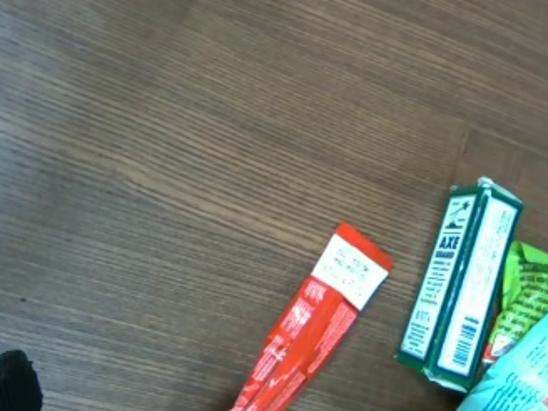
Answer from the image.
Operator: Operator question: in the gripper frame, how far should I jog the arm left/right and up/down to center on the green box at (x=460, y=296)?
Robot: 7.0 cm to the right, then 8.4 cm down
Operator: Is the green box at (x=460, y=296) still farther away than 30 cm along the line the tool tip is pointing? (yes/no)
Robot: no
